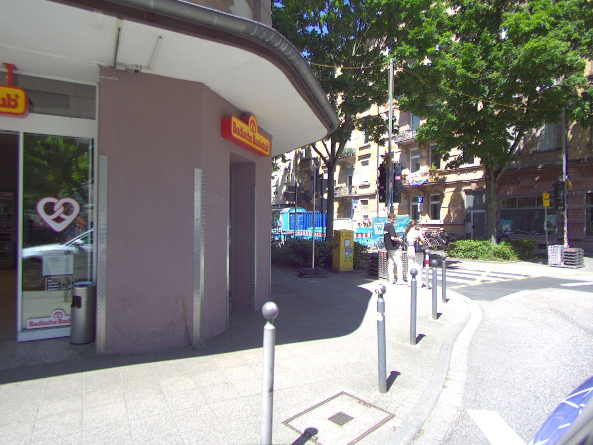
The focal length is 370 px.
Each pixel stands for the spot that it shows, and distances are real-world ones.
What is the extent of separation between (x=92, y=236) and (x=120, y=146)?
0.94m

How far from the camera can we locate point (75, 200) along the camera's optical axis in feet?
11.6

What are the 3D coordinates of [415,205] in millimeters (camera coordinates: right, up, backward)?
(9492, 1321, -29967)

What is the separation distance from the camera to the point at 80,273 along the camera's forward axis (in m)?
3.60

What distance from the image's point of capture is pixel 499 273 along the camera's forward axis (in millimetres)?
11541

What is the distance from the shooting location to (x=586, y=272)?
1224 cm

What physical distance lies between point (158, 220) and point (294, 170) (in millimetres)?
42571

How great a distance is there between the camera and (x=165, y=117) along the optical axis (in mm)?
4013

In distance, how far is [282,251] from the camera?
38.7 feet

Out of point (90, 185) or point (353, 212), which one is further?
point (353, 212)

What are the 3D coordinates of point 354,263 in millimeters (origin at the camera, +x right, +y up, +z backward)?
(1901, -1317, -12317)

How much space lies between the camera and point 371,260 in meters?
10.5

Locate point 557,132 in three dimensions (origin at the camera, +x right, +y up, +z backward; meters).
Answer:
(14.18, 4.73, -20.76)

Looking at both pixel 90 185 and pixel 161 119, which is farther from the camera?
pixel 161 119

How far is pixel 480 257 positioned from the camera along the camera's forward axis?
17.0 metres

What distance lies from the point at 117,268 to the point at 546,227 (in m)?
23.5

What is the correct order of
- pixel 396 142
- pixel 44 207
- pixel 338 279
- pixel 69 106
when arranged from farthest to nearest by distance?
pixel 396 142, pixel 338 279, pixel 44 207, pixel 69 106

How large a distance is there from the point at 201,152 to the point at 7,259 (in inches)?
94.1

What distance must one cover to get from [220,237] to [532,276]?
963 cm

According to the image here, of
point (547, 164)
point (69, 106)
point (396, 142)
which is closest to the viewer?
point (69, 106)

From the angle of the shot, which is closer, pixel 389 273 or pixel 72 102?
pixel 72 102

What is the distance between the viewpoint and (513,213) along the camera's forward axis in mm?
22774

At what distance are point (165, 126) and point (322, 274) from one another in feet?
22.3
